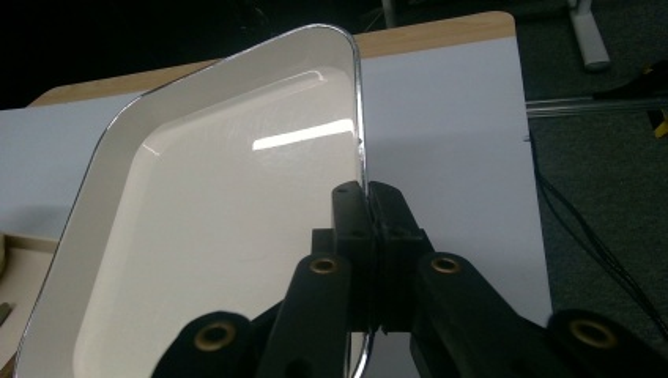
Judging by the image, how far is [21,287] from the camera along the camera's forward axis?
253mm

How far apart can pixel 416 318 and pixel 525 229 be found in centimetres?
12.5

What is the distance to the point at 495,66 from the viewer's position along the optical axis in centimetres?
26.5

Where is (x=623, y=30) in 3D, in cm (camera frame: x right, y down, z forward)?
(108.0, -59.1, 127.0)

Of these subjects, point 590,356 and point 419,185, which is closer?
point 590,356

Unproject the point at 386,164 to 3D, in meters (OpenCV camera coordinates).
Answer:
(0.036, -0.016, 0.231)

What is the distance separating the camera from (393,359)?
15.1cm

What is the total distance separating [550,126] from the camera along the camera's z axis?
3.561 ft

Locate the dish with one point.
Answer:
(196, 237)

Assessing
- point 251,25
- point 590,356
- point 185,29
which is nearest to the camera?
point 590,356

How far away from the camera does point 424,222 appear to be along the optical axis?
192mm

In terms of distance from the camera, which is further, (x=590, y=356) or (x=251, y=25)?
(x=251, y=25)

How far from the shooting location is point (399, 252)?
7.7 cm

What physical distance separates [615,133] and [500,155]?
1.087 m

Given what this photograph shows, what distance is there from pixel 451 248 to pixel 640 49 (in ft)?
4.948

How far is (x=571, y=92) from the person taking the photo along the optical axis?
114.4 centimetres

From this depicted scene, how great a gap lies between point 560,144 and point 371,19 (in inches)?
46.90

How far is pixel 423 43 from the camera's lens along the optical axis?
0.360 m
